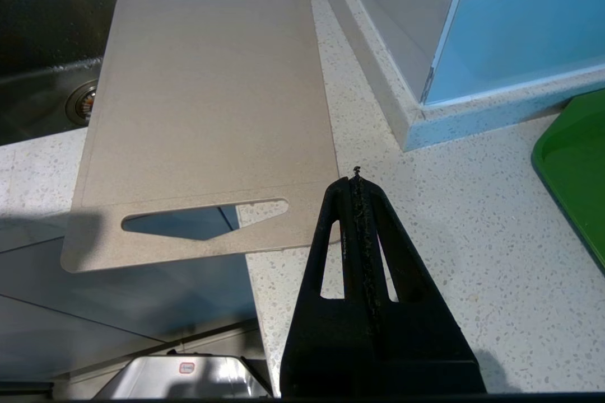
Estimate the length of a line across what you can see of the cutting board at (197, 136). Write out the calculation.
Physical size ≈ 23.0 cm
Opposite edges: (87, 136), (331, 136)
Size in the image = 331 - 87 = 244 px
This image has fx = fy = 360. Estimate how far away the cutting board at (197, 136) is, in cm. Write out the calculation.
Depth = focal length * physical size / size in the image = 360 * 23.0 / 244 = 33.9 cm
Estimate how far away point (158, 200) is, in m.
0.307
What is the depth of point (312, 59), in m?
0.367
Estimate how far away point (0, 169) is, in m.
0.327
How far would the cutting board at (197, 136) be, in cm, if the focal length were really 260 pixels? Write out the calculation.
Depth = focal length * physical size / size in the image = 260 * 23.0 / 244 = 24.5 cm
